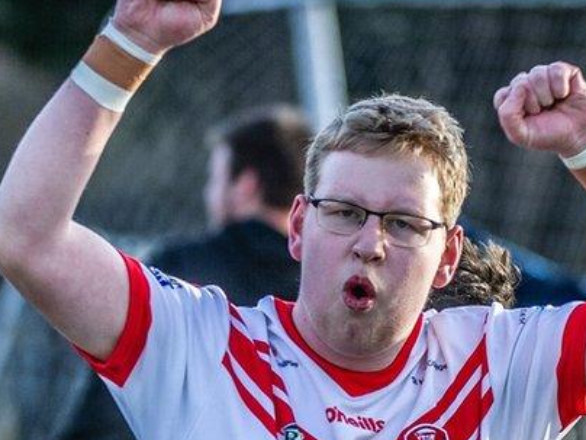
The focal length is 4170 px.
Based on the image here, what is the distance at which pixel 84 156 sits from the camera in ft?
22.4

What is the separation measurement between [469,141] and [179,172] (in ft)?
5.39

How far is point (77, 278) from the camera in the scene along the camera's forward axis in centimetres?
682

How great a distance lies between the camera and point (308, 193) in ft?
24.4

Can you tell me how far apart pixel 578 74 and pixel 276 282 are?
3971 mm

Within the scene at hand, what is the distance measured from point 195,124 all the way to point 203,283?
1137cm

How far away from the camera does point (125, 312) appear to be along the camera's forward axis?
6.97 m

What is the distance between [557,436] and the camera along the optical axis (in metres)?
7.68

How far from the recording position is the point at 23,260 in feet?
22.1

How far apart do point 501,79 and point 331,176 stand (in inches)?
572

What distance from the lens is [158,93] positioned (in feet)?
74.7

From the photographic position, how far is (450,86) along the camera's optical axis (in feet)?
70.3

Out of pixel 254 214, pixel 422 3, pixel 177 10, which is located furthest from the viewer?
pixel 422 3

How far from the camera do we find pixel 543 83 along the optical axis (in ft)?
23.3

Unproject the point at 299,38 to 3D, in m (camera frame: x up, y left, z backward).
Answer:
(0.92, -0.03, -21.17)

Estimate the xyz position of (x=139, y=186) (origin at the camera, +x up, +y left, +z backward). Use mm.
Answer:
(185, 850, -23139)

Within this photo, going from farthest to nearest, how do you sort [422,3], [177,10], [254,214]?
[422,3] > [254,214] > [177,10]

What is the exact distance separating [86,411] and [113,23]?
4.60 metres

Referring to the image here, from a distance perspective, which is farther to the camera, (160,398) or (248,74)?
(248,74)

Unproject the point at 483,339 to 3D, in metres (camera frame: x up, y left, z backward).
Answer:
(-0.22, -0.35, -7.63)

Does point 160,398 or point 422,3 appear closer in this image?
point 160,398

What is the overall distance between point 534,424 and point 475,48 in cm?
1440

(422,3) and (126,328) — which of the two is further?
(422,3)
